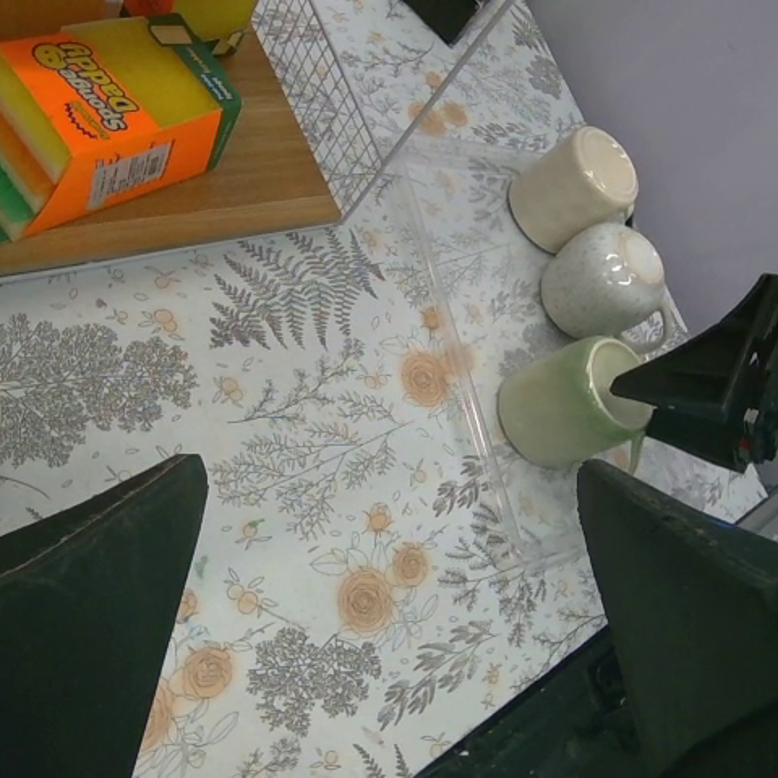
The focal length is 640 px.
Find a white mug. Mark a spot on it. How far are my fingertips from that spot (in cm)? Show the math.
Where the fingertips would meet: at (389, 472), depth ≈ 14.9 cm
White mug: at (582, 185), depth ≈ 54.7 cm
Ahead = object depth − fingertip depth = 54.7 − 14.9 = 39.8 cm
Right of the fingertips ≈ 16.3 cm
Down from the fingertips ≈ -19.9 cm
Distance = √(ahead² + right² + down²) = √(39.8² + 16.3² + (-19.9)²) = 47.4 cm
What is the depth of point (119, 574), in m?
0.105
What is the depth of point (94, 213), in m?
0.385
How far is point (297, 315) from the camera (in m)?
0.452
